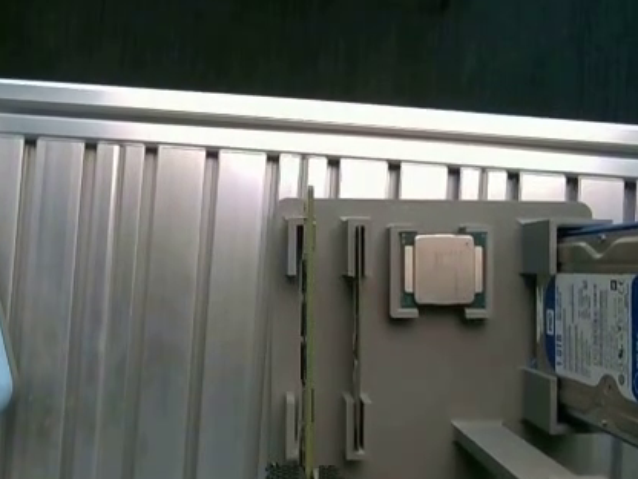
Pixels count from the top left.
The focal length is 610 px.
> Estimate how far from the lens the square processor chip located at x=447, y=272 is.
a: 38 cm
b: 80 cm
a
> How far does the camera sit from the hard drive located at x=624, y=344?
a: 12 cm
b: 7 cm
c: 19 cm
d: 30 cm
d
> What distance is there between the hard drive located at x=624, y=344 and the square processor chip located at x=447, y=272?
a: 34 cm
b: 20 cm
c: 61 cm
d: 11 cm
d
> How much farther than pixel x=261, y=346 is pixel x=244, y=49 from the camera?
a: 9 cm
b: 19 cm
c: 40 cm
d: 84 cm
d
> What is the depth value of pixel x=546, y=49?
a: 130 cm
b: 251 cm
a
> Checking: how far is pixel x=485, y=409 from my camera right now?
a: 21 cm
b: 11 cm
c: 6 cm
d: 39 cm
d
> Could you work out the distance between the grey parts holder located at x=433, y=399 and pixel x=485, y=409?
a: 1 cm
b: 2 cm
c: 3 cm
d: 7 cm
c
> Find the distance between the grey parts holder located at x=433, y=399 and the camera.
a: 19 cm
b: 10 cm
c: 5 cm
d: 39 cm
d
